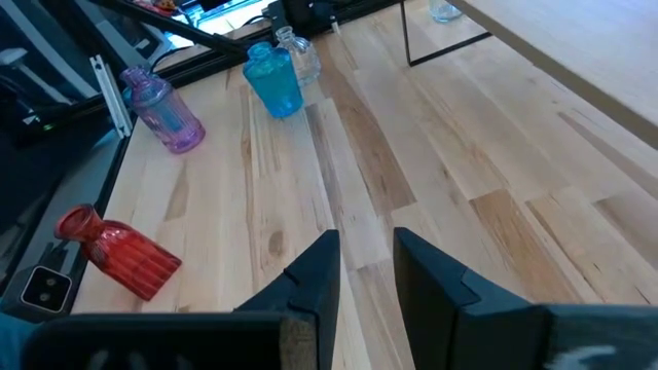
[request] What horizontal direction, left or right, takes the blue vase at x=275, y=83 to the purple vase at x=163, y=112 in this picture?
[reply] left
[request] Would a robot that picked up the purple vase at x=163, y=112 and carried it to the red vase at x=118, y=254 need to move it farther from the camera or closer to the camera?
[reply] closer
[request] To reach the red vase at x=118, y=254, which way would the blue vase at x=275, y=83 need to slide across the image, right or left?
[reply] left
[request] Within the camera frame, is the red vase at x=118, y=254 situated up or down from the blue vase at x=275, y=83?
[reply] down
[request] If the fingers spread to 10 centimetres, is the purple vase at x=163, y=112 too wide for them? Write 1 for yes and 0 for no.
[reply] 0
